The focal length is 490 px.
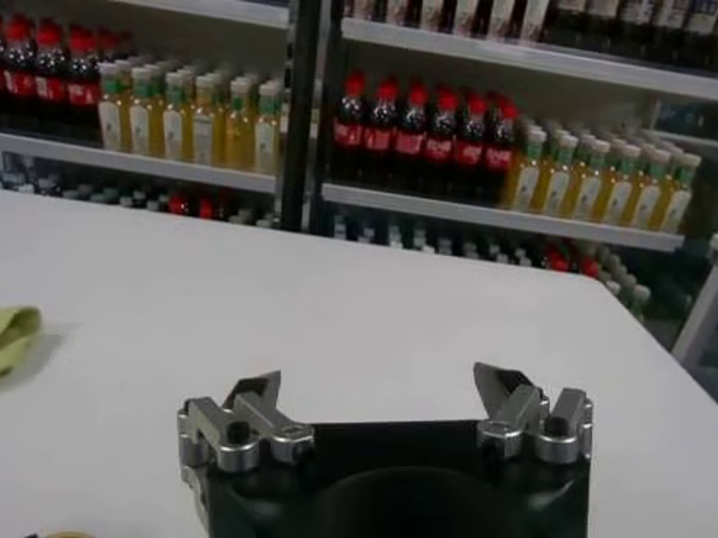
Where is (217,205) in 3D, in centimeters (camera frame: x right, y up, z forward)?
(-37.3, 16.7, 128.5)

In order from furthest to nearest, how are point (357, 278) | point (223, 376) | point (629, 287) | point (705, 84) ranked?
1. point (629, 287)
2. point (705, 84)
3. point (357, 278)
4. point (223, 376)

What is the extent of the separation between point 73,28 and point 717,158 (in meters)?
1.58

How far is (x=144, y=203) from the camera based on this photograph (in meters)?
1.29

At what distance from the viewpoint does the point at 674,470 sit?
366mm

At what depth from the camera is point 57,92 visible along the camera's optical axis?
1113mm

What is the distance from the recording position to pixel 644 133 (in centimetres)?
128.3

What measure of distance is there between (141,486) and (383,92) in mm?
977

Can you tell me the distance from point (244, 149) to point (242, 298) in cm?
73.5

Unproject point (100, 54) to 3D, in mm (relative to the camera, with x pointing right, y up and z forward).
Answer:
(-598, 495, 1131)

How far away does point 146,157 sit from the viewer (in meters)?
1.15

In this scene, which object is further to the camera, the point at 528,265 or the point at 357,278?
the point at 528,265

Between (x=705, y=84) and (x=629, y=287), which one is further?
(x=629, y=287)

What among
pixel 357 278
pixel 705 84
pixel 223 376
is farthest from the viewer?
pixel 705 84

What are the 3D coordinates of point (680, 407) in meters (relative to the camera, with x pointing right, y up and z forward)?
(0.299, -0.128, 0.439)

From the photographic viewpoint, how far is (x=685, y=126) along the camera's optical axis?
121.9 centimetres

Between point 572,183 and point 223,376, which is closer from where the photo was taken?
point 223,376

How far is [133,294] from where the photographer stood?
47.9cm

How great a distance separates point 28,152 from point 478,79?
1.13 metres

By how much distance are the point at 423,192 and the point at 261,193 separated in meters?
0.48

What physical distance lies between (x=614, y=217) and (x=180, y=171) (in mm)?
1036

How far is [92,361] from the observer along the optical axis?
385 mm

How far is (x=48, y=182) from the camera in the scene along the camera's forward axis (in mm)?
1283
